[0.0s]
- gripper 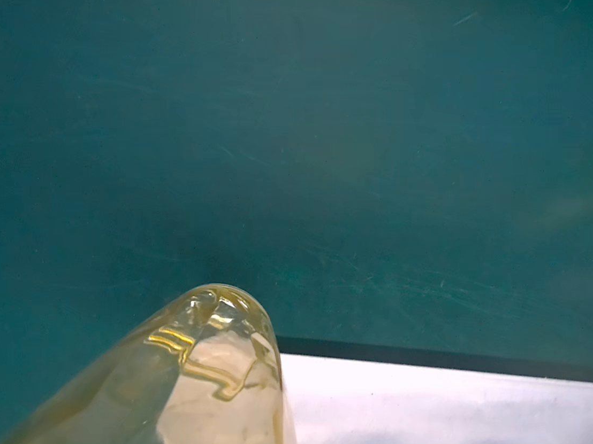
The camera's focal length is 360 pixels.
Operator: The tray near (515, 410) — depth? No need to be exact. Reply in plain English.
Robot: Somewhere near 236 mm.
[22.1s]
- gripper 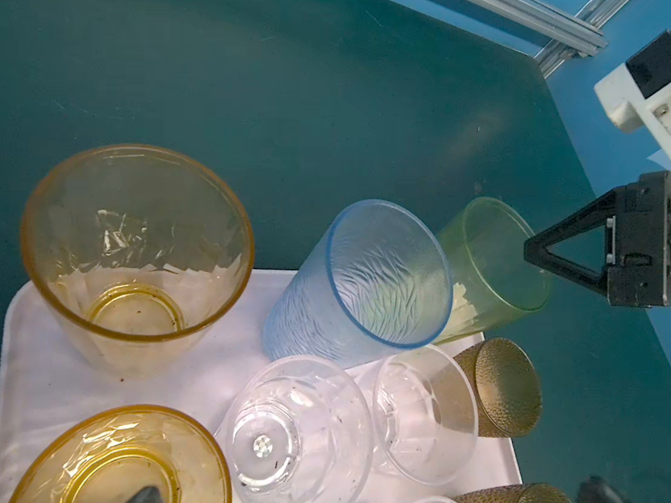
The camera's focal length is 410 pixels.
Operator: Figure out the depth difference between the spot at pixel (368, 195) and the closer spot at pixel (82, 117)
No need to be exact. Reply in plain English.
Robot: 99 mm farther.
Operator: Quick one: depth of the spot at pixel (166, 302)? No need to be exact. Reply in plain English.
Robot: The camera is 290 mm from the spot at pixel (166, 302).
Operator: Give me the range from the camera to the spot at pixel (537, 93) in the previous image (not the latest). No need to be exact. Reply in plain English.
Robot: 307 mm, roughly.
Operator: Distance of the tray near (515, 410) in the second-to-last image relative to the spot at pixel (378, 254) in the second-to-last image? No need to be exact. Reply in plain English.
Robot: Approximately 141 mm.
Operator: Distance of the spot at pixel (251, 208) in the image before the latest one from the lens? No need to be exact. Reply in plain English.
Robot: I'd say 252 mm.
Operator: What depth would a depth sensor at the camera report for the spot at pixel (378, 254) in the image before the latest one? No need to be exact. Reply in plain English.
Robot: 255 mm or so.
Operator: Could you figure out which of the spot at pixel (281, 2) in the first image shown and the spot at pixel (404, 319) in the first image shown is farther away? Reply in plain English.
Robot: The spot at pixel (281, 2) in the first image shown is further.
